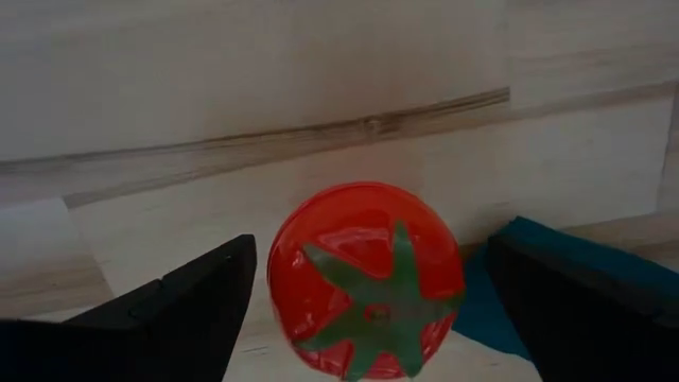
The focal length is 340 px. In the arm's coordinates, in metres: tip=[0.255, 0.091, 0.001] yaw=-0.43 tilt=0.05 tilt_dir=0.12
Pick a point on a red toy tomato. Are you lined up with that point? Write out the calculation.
Red toy tomato: pixel (366, 280)
Going straight down, the gripper lands at: (373, 254)
Error right in the image ≈ -0.005 m
Error up in the image ≈ 0.009 m (measured parallel to the ground, though from here the point appears below the landing spot)
Image right, in the arm's axes = (cos(yaw), sin(yaw)) = (cos(-0.43), sin(-0.43)) = (0.909, -0.417)
Image up, in the arm's axes = (-sin(yaw), cos(yaw)) = (0.417, 0.909)
Move = error right × image right + error up × image up = -0.005 × (0.909, -0.417) + 0.009 × (0.417, 0.909) = (-0.001, 0.010) m
New position = tip + move = (0.255, 0.091) + (-0.001, 0.010) = (0.254, 0.101) m
Distance to move = √((-0.001)² + 0.010²) = 0.010 m
Lined up (within 0.02 m)? 0.010 < 0.02, so yes
